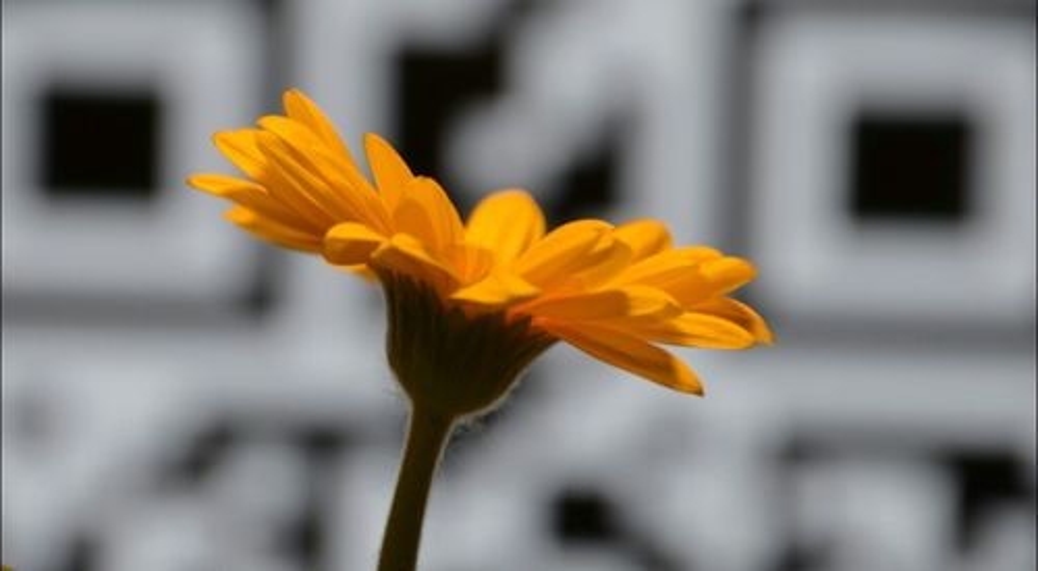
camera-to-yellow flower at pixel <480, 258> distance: 14.0 inches
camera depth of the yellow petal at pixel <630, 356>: 13.6 inches
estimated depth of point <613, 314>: 13.4 inches
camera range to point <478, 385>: 14.6 inches
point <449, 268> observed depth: 13.7 inches
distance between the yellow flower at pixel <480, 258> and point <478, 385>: 0.9 inches
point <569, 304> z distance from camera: 13.8 inches
